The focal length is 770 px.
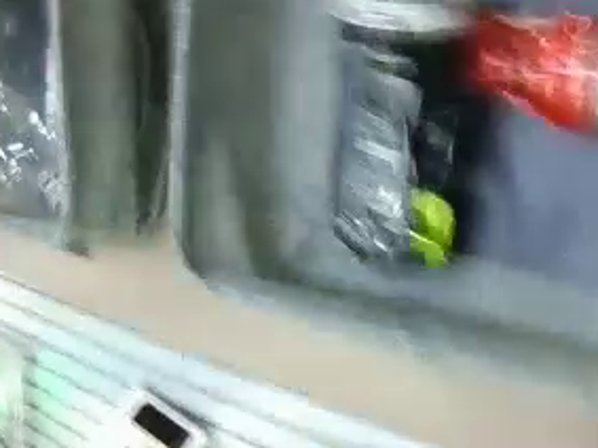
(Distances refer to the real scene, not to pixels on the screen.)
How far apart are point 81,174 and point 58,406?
513mm

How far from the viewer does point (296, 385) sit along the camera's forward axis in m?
0.462

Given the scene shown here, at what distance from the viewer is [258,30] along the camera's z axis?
426 millimetres

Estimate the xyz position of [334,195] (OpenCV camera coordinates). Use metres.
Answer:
(0.020, -0.016, 0.429)

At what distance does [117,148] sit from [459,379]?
0.254m

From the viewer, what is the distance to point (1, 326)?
3.147ft

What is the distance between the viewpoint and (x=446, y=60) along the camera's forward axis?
0.343 metres

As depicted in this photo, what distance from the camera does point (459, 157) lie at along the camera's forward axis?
377 mm

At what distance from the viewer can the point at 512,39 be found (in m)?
0.320

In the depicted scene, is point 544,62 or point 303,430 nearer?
point 544,62

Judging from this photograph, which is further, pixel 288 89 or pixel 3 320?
pixel 3 320

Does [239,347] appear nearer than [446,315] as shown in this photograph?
No

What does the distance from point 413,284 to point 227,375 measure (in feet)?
1.116

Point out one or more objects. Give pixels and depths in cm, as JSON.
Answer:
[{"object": "red can", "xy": [550, 64], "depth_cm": 29.9}]

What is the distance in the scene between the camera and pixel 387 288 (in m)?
0.404

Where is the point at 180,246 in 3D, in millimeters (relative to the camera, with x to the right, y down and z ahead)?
(-61, 11, 392)

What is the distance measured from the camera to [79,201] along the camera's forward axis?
18.12 inches

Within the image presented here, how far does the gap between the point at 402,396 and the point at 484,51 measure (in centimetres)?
19.5
